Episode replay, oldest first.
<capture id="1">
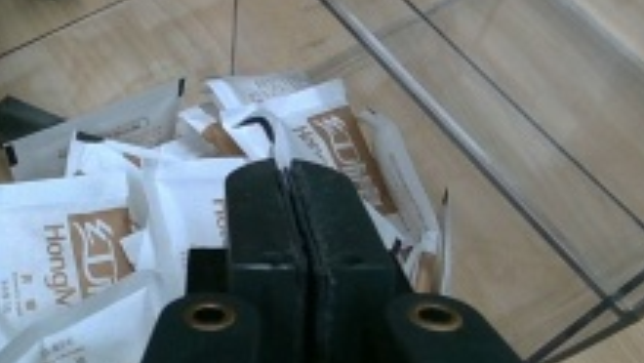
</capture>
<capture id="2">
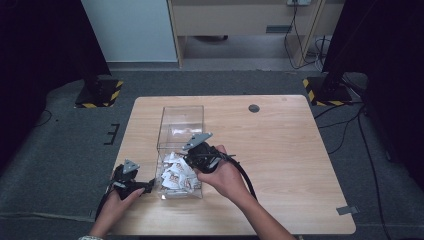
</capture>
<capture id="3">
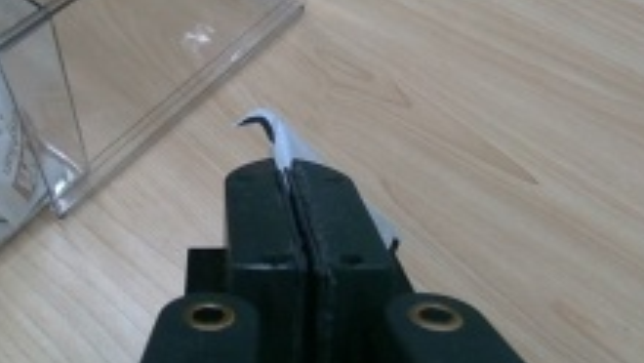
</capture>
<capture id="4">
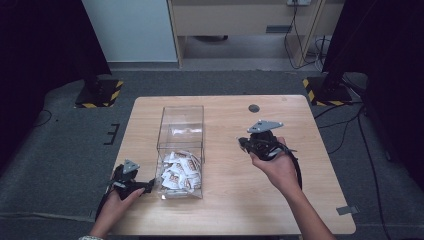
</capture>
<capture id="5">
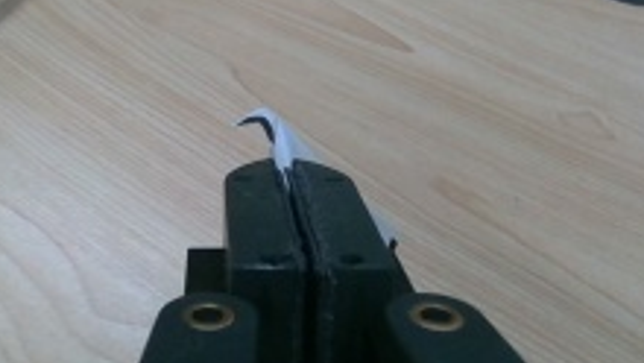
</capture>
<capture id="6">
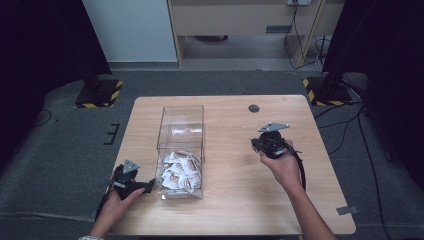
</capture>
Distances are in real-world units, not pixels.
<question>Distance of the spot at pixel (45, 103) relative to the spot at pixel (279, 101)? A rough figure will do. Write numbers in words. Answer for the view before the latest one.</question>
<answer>nine centimetres</answer>
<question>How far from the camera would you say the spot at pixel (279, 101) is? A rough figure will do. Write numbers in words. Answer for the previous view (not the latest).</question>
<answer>twenty-five centimetres</answer>
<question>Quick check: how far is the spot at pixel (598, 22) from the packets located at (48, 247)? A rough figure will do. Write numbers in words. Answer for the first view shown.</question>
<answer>thirty centimetres</answer>
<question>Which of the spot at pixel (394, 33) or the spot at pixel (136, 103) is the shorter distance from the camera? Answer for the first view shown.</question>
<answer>the spot at pixel (394, 33)</answer>
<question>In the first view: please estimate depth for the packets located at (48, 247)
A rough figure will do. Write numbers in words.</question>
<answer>eighteen centimetres</answer>
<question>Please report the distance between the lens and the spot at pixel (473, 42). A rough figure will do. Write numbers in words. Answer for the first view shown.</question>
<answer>thirty-three centimetres</answer>
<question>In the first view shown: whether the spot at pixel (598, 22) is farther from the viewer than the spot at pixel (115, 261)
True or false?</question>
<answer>true</answer>
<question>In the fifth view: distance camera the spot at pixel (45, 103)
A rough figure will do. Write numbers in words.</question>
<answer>twenty-four centimetres</answer>
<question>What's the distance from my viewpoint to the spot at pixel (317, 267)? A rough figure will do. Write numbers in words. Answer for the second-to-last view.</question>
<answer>eight centimetres</answer>
